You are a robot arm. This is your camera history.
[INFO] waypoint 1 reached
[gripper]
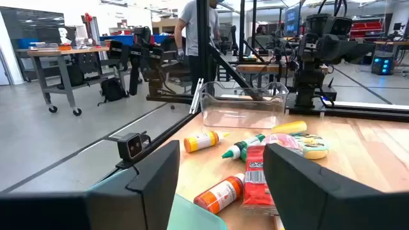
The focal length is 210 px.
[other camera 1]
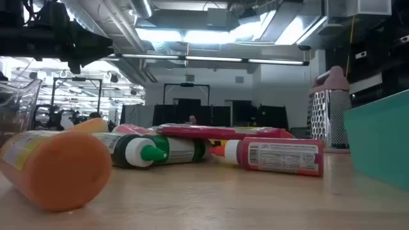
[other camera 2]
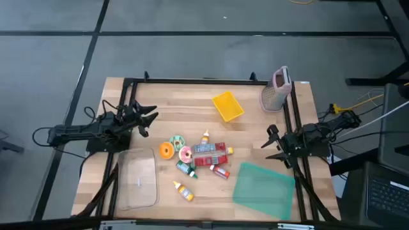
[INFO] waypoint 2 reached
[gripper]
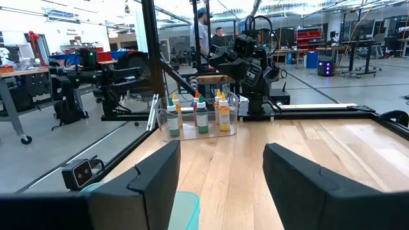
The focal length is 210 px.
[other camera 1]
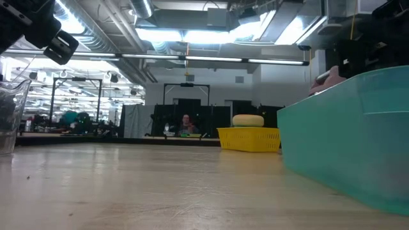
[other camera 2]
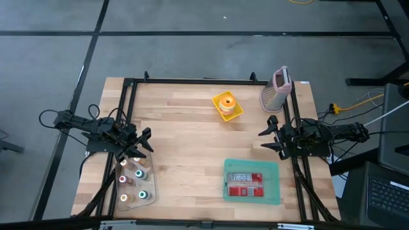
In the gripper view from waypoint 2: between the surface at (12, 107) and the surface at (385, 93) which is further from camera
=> The surface at (385, 93).
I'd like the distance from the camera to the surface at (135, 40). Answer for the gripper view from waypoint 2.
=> Approximately 502.5 cm.
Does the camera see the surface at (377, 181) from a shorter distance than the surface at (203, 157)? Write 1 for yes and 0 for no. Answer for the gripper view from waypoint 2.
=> 1
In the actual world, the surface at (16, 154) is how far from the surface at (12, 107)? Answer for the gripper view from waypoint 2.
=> Approximately 76.5 cm.
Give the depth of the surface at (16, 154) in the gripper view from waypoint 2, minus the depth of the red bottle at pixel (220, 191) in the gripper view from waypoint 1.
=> 232.2 cm.
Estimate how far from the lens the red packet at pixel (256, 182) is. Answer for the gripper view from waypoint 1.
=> Approximately 30.8 cm.
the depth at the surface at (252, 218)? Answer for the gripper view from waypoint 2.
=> Approximately 32.2 cm.
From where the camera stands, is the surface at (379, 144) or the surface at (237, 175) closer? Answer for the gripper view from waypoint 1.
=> The surface at (237, 175).
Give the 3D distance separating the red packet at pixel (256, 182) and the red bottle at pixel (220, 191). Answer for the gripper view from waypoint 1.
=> Approximately 5.6 cm.
